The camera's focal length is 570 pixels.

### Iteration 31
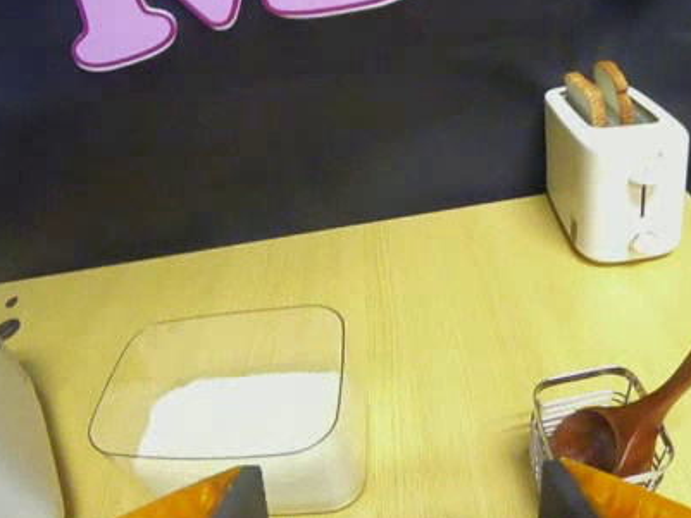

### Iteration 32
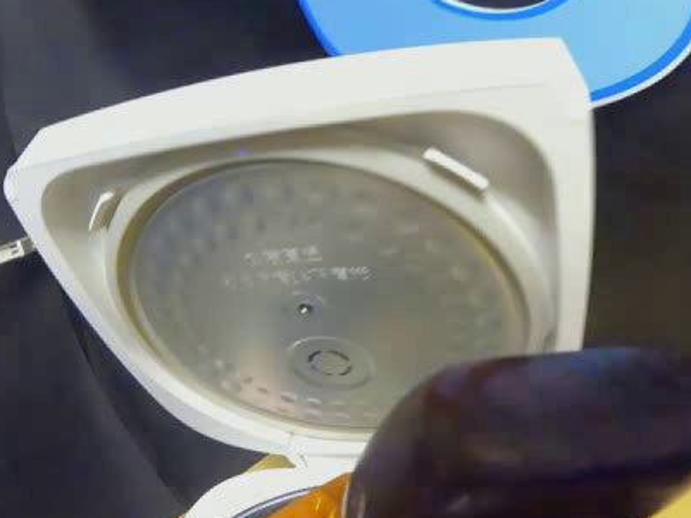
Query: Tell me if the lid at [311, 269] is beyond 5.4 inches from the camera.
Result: yes
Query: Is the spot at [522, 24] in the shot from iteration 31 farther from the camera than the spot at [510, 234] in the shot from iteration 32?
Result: yes
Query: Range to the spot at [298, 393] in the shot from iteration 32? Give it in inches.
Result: 10.8
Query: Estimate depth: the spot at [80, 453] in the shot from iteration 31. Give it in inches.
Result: 19.3
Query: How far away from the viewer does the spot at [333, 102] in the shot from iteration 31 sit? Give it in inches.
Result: 23.8
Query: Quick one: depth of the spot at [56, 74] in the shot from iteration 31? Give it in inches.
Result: 20.2
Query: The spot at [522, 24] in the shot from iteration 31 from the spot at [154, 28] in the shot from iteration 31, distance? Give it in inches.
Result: 15.6
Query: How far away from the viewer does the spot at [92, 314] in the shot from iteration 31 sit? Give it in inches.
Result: 27.7
